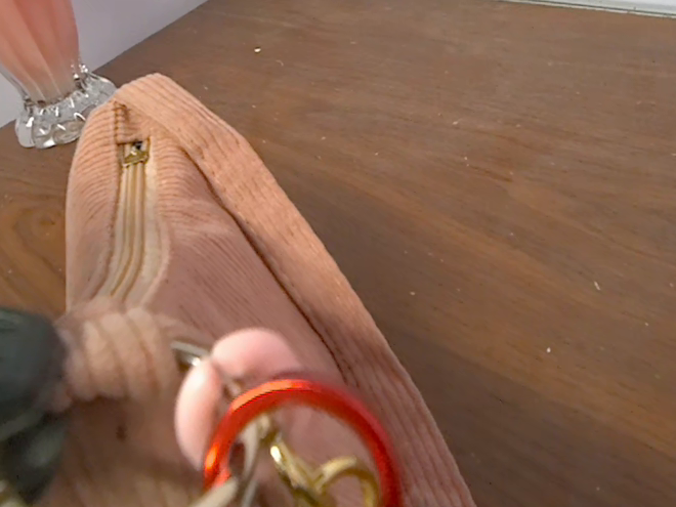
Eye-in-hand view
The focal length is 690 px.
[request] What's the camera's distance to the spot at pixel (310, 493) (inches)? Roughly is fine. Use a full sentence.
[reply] The spot at pixel (310, 493) lies at roughly 4in from the camera.
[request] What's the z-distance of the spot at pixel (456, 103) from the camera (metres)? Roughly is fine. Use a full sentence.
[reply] In camera coordinates, the spot at pixel (456, 103) has a depth of 0.49m.
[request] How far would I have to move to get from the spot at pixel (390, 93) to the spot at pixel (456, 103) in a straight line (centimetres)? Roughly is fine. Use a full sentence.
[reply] The distance of the spot at pixel (390, 93) from the spot at pixel (456, 103) is about 6cm.
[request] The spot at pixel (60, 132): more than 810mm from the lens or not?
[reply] No.
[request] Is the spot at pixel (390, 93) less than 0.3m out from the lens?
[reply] No.
